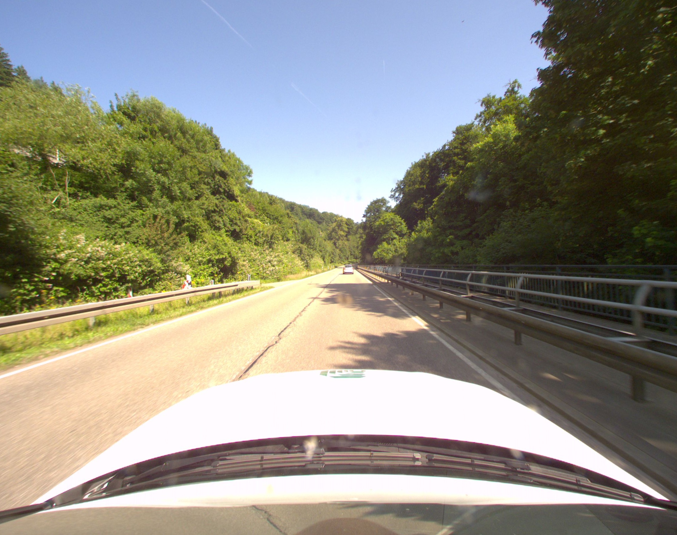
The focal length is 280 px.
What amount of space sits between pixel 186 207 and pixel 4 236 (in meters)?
12.0

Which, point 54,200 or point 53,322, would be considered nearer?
point 53,322

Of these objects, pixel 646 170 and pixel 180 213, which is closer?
pixel 646 170

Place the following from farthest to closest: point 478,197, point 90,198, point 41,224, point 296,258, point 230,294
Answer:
point 296,258 → point 478,197 → point 90,198 → point 230,294 → point 41,224

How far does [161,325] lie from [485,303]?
7005 millimetres

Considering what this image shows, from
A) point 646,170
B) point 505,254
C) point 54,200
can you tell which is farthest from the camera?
point 505,254

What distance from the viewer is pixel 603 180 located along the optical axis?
39.6 feet

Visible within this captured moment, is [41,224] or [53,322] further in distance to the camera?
[41,224]

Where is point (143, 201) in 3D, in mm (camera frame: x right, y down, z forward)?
(-12503, -4178, 18110)

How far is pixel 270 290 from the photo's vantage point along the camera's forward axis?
16.3m

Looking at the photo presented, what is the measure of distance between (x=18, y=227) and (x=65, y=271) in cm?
271

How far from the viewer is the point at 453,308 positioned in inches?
304

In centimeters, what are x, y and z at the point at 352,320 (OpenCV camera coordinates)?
(35, 125, 676)

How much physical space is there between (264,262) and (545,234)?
23.7 m

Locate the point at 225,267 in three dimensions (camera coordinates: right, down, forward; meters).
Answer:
(-9.47, 0.03, 23.66)

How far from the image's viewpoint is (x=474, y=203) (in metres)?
38.0

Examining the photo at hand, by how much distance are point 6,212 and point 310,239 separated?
3765cm

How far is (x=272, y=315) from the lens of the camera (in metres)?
7.71

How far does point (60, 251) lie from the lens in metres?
11.0

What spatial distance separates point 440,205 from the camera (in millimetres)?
36467

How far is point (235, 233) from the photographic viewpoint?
1120 inches

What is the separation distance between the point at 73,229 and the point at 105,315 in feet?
38.1

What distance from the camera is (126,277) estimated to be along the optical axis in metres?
14.3
